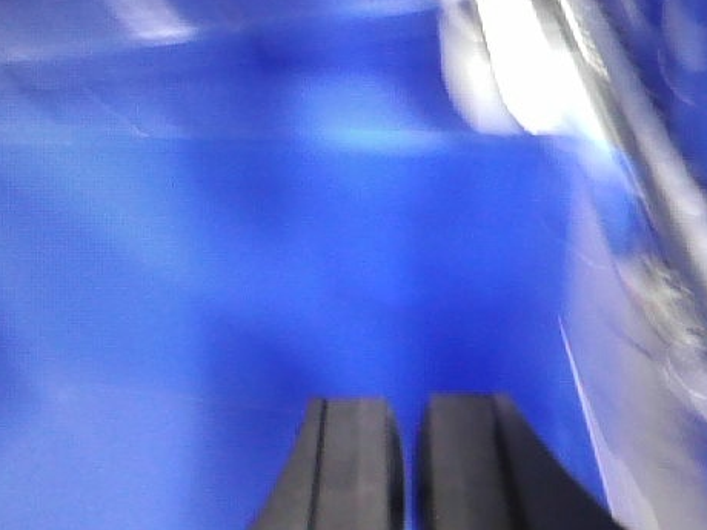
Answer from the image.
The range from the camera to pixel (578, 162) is 30.0cm.
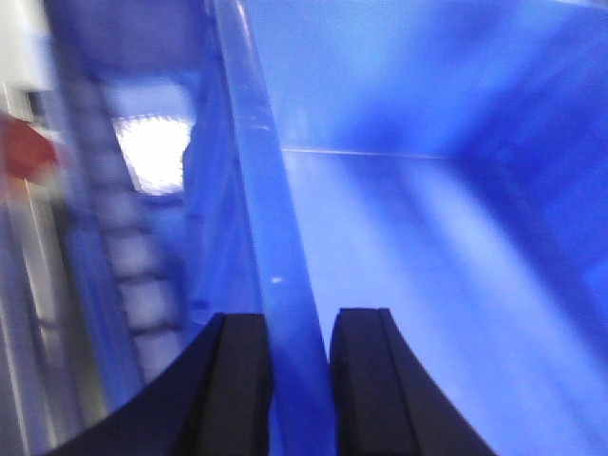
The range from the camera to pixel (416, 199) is 37.1cm.
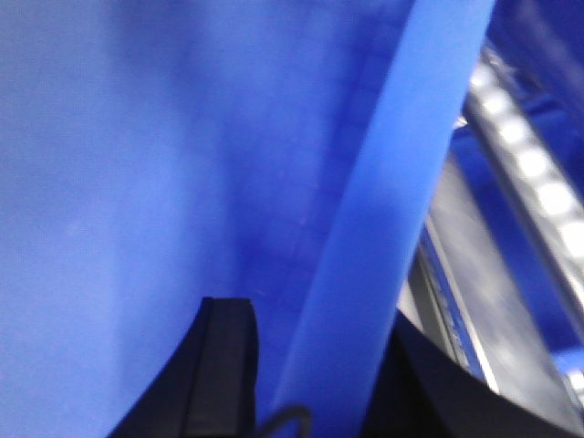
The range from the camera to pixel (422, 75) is 10.7cm.
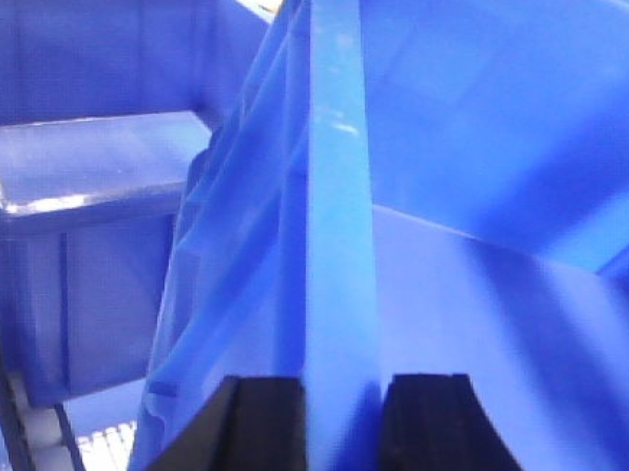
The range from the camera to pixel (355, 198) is 13.2cm.
